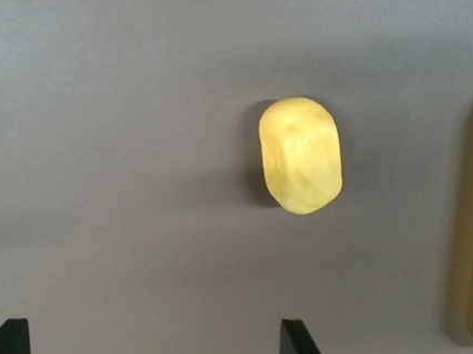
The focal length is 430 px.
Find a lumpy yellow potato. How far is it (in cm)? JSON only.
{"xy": [300, 138], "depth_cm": 29.1}
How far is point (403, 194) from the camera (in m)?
0.361
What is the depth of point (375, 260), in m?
0.379
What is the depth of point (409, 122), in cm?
34.3
